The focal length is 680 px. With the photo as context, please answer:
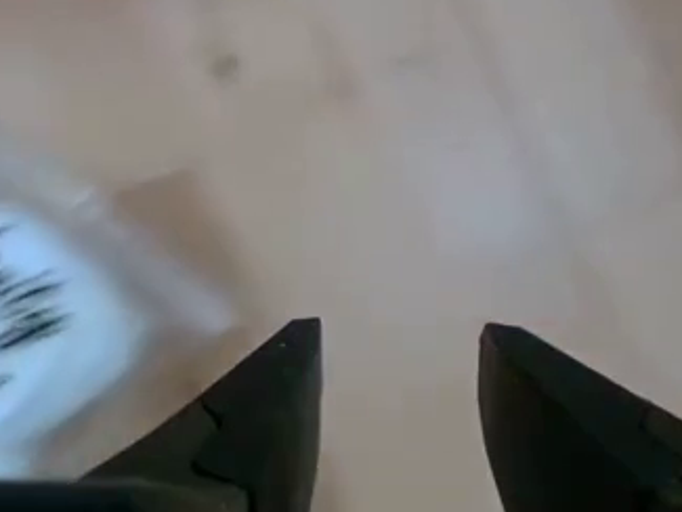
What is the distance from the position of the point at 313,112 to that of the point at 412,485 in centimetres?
10.8

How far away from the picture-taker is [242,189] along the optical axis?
0.19 metres

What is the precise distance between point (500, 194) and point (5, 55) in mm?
149

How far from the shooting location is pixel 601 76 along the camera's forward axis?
203 mm

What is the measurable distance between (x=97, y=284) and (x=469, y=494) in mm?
113

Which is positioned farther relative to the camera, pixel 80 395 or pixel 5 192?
pixel 5 192

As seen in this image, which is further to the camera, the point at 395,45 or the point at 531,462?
the point at 395,45

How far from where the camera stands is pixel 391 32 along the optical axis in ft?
0.66

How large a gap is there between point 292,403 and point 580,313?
0.14 metres

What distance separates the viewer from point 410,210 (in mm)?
195

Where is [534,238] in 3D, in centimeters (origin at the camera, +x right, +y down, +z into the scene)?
(5.5, -0.5, 19.6)

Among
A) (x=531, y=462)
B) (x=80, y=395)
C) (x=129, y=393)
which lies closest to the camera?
(x=531, y=462)

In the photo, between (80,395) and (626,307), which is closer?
(80,395)

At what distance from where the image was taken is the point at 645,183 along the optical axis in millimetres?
200

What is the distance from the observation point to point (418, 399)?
189mm

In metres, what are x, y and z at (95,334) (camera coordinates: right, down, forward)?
(-0.059, 0.019, 0.164)

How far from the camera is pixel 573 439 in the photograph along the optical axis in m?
0.07

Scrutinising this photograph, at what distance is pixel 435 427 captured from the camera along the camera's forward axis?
0.618 ft

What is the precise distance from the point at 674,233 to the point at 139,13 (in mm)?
170

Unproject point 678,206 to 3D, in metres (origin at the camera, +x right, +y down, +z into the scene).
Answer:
(0.099, -0.015, 0.200)

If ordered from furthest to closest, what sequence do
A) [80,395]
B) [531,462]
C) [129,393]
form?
1. [129,393]
2. [80,395]
3. [531,462]

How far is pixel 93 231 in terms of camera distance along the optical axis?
0.622 ft

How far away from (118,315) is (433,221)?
0.09m
